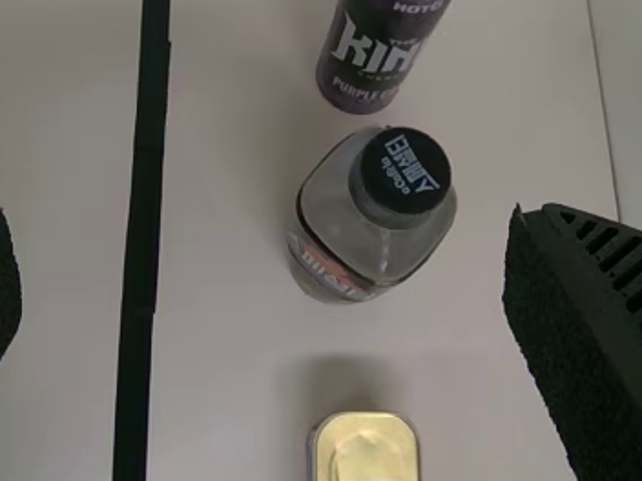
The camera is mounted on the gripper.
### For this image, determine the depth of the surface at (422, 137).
About 29.4cm from the camera.

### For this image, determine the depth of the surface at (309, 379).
About 42.7cm from the camera.

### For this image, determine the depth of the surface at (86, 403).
About 40.5cm from the camera.

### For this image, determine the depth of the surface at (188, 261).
About 43.2cm from the camera.

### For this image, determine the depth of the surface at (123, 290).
About 42.2cm from the camera.

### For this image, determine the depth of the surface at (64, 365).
About 40.8cm from the camera.

